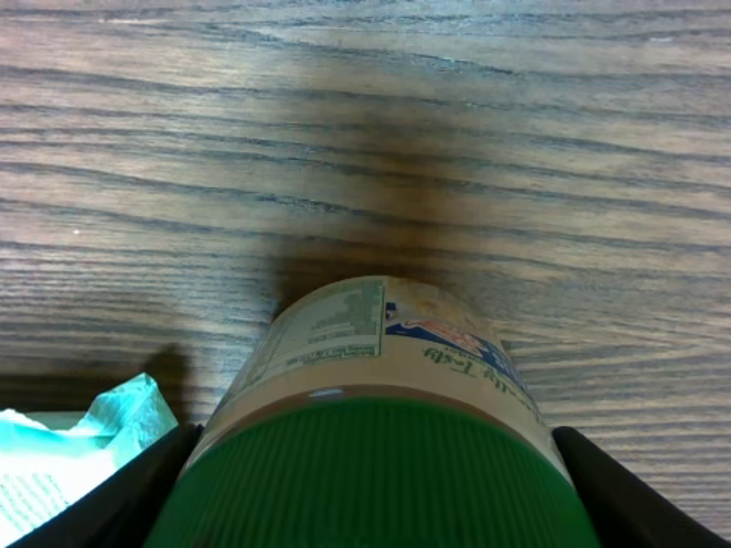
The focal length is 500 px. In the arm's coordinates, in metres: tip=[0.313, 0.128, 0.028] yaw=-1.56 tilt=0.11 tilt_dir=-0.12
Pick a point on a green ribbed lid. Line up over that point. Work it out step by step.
Green ribbed lid: pixel (364, 472)
Where the gripper would land: (380, 360)
Gap right in the picture ≈ -0.002 m
Gap up in the picture ≈ 0.024 m (measured in the arm's xy plane; from this camera angle, the point appears below the landing spot)
Picture right, in the arm's axes = (cos(yaw), sin(yaw)) = (cos(-1.56), sin(-1.56)) = (0.011, -1.000)
Picture up, in the arm's axes = (-sin(yaw), cos(yaw)) = (1.000, 0.011)
Move = gap right × picture right + gap up × picture up = -0.002 × (0.011, -1.000) + 0.024 × (1.000, 0.011) = (0.024, 0.002) m
New position = tip + move = (0.313, 0.128) + (0.024, 0.002) = (0.337, 0.130) m
Length of the move = √(0.024² + 0.002²) = 0.024 m
Already lined up (within 0.02 m)? 0.024 ≥ 0.02, so no
